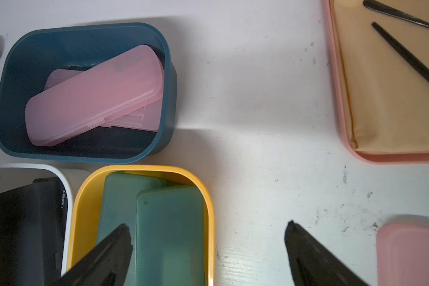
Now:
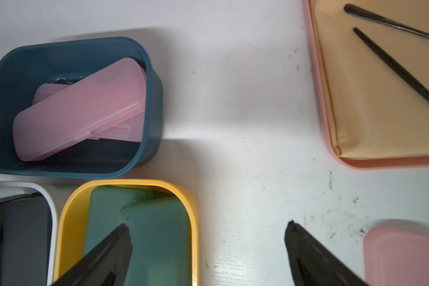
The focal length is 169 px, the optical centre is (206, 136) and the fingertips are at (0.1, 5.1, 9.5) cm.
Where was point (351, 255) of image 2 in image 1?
[363, 248]
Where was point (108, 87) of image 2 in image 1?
[123, 74]
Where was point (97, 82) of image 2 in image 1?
[110, 69]
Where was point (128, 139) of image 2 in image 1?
[141, 127]
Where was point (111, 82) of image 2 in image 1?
[126, 69]
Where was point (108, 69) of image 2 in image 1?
[123, 57]
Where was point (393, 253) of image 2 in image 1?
[406, 248]
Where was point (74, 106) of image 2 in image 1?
[88, 93]
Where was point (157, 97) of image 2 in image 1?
[172, 86]
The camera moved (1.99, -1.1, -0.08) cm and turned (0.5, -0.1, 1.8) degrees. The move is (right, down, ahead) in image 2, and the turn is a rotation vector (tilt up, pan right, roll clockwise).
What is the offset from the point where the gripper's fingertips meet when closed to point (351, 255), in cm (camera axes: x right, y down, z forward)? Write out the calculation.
In image 1: (363, 248)
Lens distortion: small
Corrected for the turn = (363, 248) rotated by (-0.5, 0.1, -1.8) degrees = (368, 245)
Shift in x = 368 - 351 = 17 px
Pixels from centre = 368 - 206 = 162 px
Depth = (focal length * move right - pixels from centre * move ahead) / shift = (169 * 1.99 - 162 * (-0.08)) / 17 = (336.31 - (-12.96)) / 17 = 349.27 / 17 = 20.5 cm
Right of the camera ≈ 17.6 cm
Down from the camera ≈ 13.5 cm
Offset = (right, down, depth) - fingertips = (17.6, 13.5, 20.5) - (0.1, 5.1, 9.5) = (17.5, 8.4, 11.0) cm
Between the fingers? no
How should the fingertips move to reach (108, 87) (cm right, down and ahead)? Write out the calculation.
In image 1: (123, 74)
Lens distortion: small
Corrected for the turn = (123, 74) rotated by (-0.5, 0.1, -1.8) degrees = (122, 78)
Shift in x = 122 - 108 = 14 px
Pixels from centre = 122 - 206 = -84 px
Depth = (focal length * move right - pixels from centre * move ahead) / shift = (169 * 1.99 - (-84) * (-0.08)) / 14 = (336.31 - 6.72) / 14 = 329.59 / 14 = 23.5 cm
Right of the camera ≈ -13.7 cm
Down from the camera ≈ -6.4 cm
Offset = (right, down, depth) - fingertips = (-13.7, -6.4, 23.5) - (0.1, 5.1, 9.5) = (-13.8, -11.5, 14.0) cm
Between the fingers? no
